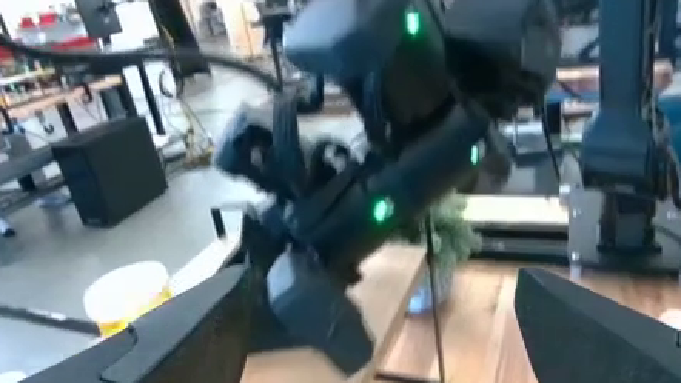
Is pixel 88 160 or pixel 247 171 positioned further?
pixel 88 160

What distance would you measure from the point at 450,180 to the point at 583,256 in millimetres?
384

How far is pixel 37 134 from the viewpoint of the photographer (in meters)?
3.583

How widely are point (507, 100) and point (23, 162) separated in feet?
11.989

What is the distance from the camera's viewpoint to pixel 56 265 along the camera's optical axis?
2.837 meters

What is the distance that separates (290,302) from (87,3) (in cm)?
411.1

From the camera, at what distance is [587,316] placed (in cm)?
8.0

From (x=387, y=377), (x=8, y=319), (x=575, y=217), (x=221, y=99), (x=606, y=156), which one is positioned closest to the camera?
(x=387, y=377)

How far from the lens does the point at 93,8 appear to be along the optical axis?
3.670 m

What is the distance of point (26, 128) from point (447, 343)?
379.9cm

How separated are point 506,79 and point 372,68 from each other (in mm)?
72

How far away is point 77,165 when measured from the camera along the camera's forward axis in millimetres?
3068

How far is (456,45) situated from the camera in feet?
0.758

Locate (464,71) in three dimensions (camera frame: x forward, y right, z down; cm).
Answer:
(23.9, 6.0, -5.8)

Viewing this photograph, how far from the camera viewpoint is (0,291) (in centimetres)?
265.5

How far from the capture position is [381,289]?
13.59 inches

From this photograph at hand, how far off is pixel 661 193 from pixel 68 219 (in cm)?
373.1

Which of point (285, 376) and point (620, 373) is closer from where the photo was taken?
point (620, 373)

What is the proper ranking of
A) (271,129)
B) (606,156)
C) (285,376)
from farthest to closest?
(606,156), (285,376), (271,129)

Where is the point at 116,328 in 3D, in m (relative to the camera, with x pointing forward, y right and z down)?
(0.261, -0.117, 0.072)

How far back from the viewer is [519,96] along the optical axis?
0.798 feet

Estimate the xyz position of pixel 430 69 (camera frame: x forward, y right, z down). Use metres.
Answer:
(0.224, 0.041, -0.054)

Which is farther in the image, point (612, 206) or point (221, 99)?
point (221, 99)
